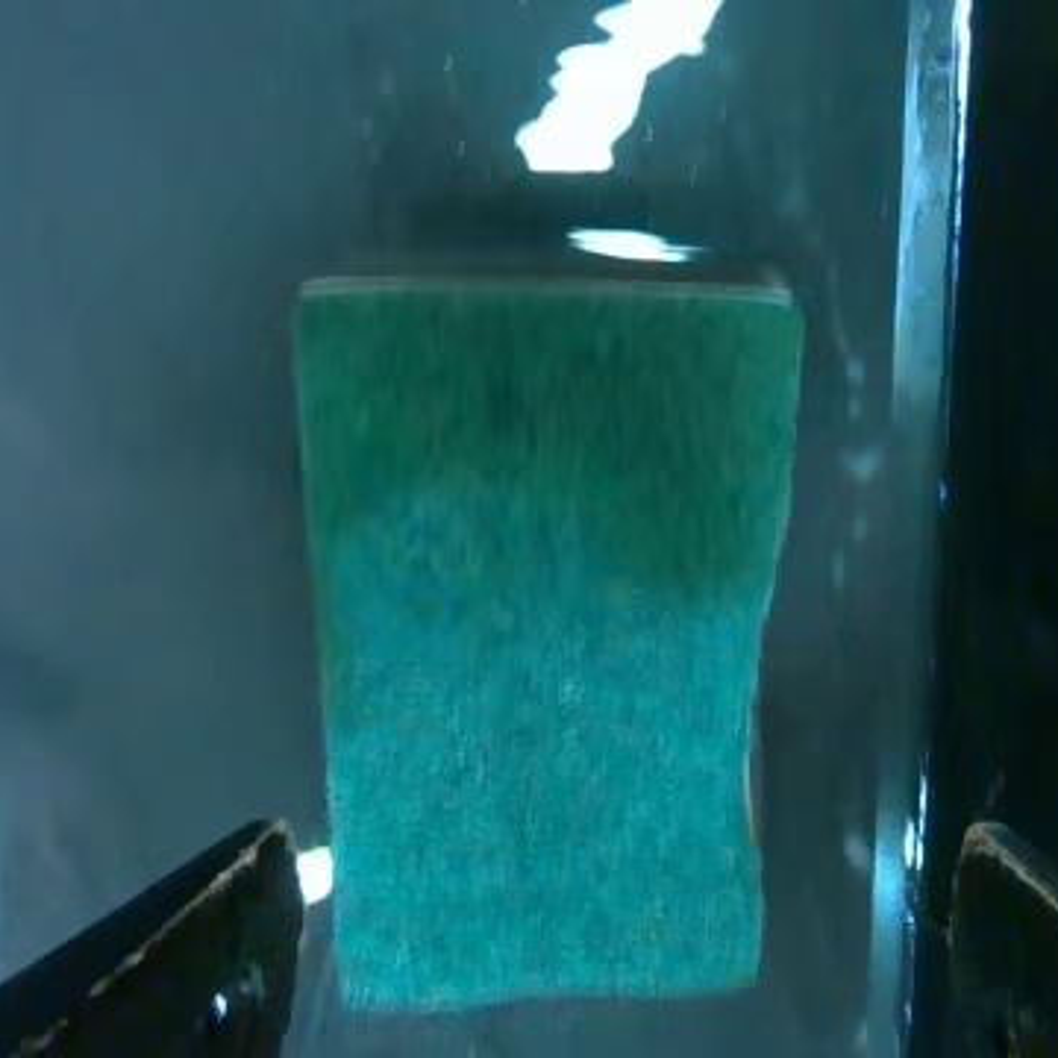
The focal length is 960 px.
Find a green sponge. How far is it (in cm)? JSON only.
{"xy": [551, 421], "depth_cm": 10.5}
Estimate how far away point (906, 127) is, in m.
0.127
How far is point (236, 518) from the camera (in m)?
0.134
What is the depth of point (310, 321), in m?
0.100
